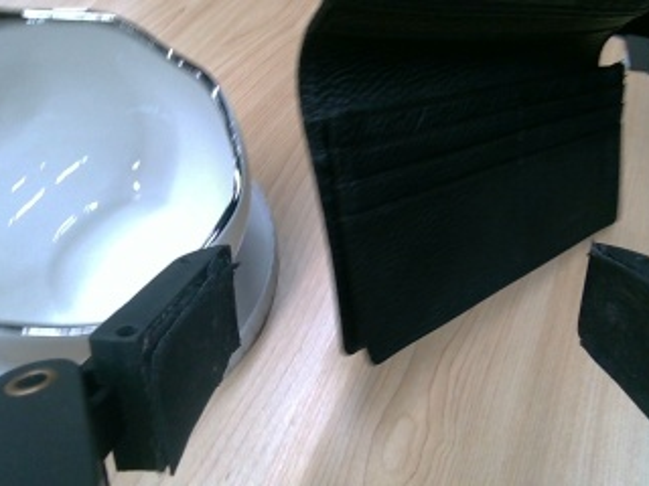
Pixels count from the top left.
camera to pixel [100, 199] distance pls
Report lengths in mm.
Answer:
Its depth is about 234 millimeters.
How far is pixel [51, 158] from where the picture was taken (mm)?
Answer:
208 millimeters.
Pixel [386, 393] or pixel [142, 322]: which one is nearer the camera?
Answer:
That would be pixel [142, 322].
